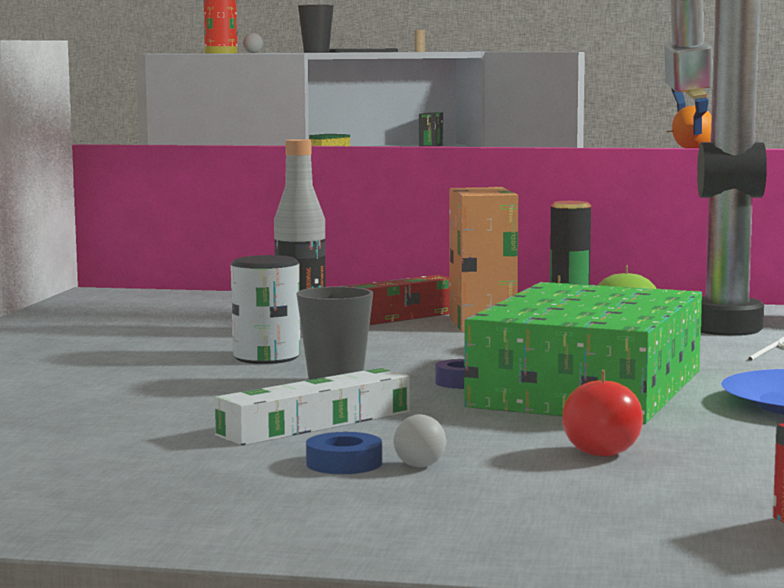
camera-to-ball @ 419,441 distance	4ft.
3D dist the point at 393,317 to the ball @ 419,441	2ft.
the cup @ 334,329 depth estimate	5ft.
depth at the point at 740,92	6ft.
depth to the box @ 311,406	4ft.
which nearer the point at 466,256 vs the point at 547,351	The point at 547,351.
